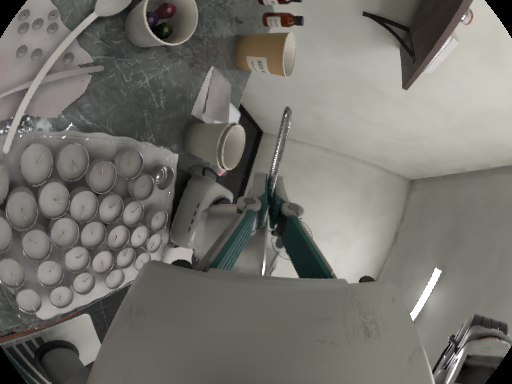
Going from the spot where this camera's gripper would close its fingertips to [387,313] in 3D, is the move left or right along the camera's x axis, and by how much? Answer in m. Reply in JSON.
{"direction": "right", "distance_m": 0.033}

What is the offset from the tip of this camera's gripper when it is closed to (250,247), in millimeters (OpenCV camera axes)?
(-16, 55, -2)

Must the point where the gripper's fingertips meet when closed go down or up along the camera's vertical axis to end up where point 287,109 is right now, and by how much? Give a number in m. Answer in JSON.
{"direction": "up", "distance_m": 0.054}

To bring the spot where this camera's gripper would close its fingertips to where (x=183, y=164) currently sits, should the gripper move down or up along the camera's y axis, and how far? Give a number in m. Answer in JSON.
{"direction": "up", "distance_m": 0.048}

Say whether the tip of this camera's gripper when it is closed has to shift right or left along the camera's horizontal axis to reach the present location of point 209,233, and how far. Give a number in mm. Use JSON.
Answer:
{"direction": "left", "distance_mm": 59}

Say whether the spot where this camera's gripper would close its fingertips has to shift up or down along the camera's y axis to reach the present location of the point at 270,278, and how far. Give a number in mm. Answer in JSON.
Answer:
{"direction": "down", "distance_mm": 31}

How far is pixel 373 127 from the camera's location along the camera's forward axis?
1244 millimetres

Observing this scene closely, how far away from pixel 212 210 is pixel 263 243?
0.225ft

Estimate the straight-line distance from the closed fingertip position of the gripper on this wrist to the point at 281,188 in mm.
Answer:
23

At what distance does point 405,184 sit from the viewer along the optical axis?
82.42 inches

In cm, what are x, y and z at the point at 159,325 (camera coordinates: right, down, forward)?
(-2.4, 3.3, 3.1)

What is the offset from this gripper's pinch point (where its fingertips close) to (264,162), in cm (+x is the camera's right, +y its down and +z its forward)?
(11.9, -45.1, 255.6)

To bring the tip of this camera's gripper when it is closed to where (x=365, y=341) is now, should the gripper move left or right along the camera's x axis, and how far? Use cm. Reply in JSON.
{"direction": "right", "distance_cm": 2.0}

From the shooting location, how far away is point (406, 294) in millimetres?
1312

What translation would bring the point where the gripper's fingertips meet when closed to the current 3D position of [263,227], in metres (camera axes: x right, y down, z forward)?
(-0.004, 0.035, 0.001)

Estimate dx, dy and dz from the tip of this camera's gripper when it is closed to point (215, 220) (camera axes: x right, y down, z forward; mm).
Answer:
(-54, 31, 12)

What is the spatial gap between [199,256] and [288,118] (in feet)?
0.522

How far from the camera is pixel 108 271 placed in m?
0.167

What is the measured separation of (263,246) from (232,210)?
0.174 feet

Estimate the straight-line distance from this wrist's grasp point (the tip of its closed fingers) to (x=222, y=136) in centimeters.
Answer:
12.4
